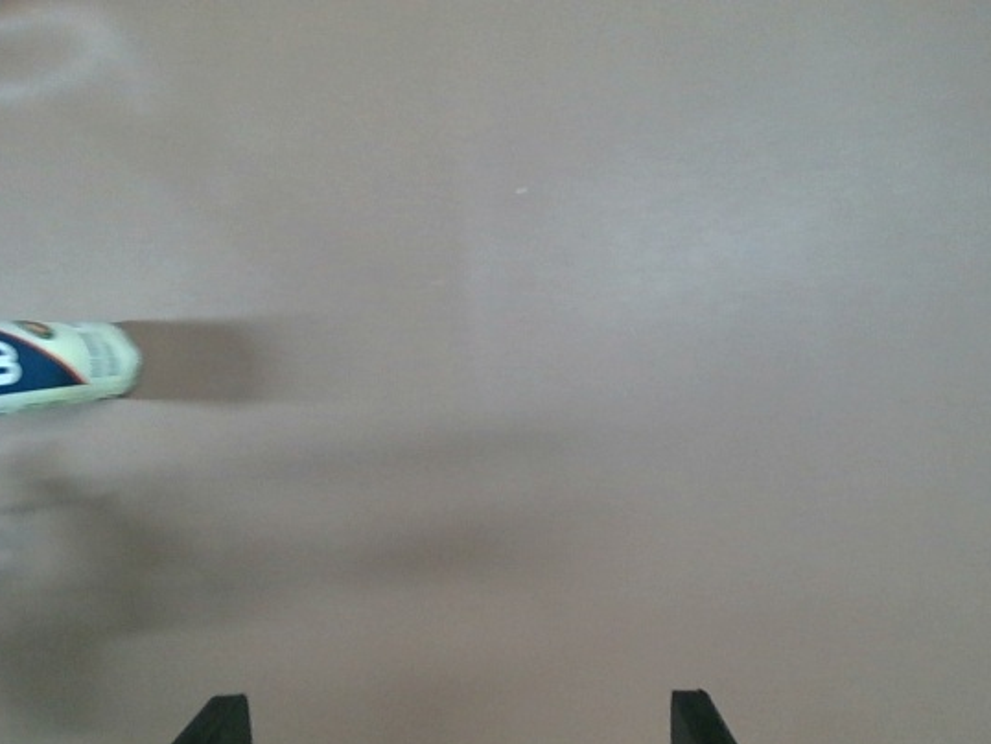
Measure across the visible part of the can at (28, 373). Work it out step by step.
True span: about 6.9 cm
Edges: (28, 321), (28, 407)
Apparent span = 407 - 321 = 86 px
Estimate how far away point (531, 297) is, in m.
0.63
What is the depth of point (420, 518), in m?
0.67
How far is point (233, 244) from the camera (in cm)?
64.7
